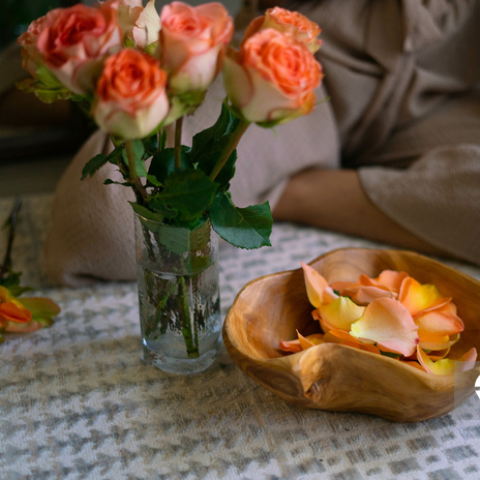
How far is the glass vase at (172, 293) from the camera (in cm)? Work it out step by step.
Opposite edges: (174, 226), (181, 374)
True size ≈ 15.8 cm
Apparent size = √((181 − 174)² + (374 − 226)²) = 148 px
Focal length ≈ 620 px
Depth = focal length × true size ÷ apparent size = 620 × 15.8 ÷ 148 = 66.2 cm
